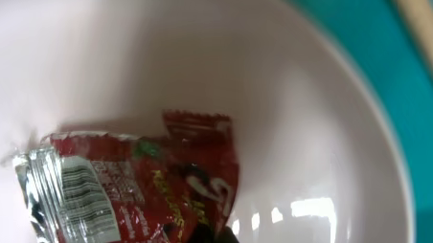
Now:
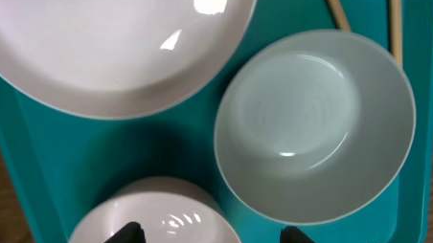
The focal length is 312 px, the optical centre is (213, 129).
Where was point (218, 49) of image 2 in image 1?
out of view
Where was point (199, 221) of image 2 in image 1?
out of view
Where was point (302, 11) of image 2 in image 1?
out of view
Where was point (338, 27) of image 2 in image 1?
out of view
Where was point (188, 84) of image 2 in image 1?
out of view
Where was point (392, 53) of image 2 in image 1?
out of view
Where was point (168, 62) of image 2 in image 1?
out of view
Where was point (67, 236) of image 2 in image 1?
out of view
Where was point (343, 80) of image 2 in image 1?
out of view
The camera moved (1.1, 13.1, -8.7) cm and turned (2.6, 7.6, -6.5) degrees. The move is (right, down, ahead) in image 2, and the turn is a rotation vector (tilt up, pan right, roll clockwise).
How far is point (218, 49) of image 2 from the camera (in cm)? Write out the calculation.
Same point in image 1: out of view, so can't triangulate
Depth: about 20.1 cm
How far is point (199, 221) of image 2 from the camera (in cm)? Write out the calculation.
Same point in image 1: out of view, so can't triangulate
Depth: about 23.8 cm
